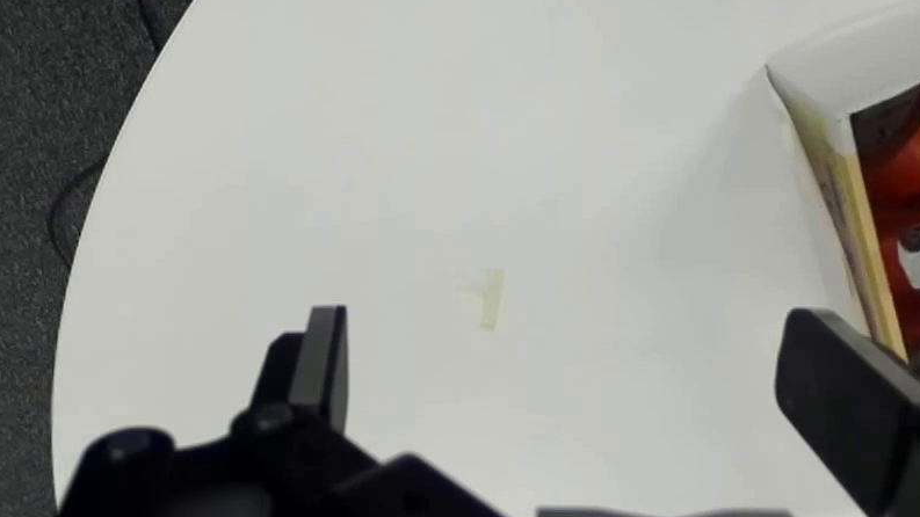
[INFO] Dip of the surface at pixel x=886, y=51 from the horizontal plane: 89 deg
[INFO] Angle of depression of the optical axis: 65 deg
